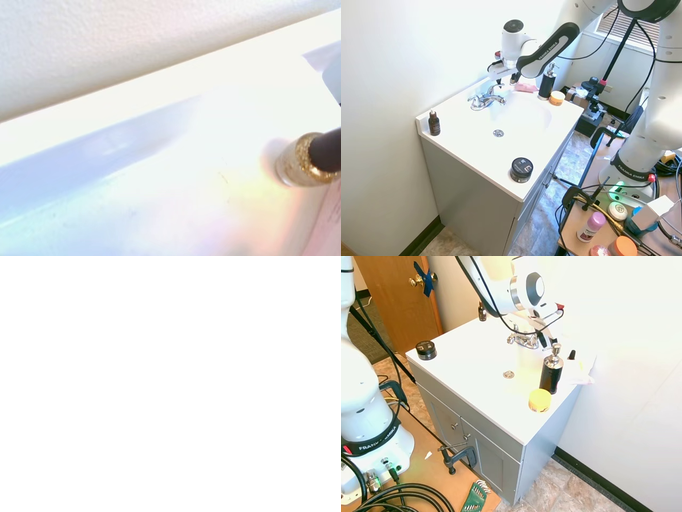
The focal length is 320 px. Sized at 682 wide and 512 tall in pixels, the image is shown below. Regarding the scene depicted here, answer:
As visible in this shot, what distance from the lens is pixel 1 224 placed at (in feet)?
0.533

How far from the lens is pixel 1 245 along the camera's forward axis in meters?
0.161
